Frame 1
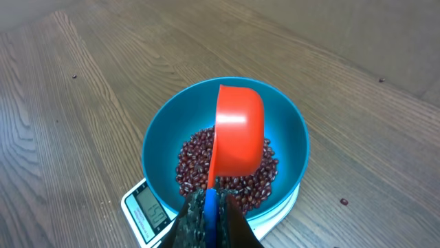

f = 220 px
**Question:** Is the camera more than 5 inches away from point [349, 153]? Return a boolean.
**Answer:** true

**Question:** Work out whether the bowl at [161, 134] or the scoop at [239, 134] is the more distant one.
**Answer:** the bowl

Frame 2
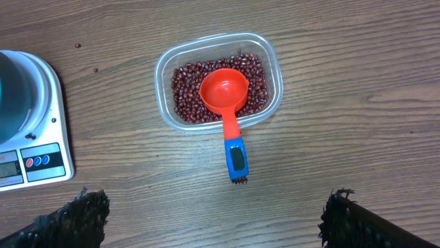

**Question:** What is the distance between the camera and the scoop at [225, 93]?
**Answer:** 12.4 inches

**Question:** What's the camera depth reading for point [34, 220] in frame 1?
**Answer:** 12.3 inches

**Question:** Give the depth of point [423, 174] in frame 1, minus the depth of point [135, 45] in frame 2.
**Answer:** -3.7 inches

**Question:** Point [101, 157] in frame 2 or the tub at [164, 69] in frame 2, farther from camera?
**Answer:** point [101, 157] in frame 2

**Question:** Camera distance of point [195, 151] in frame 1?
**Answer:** 10.9 inches

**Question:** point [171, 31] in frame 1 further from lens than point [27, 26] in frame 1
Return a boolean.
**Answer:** false

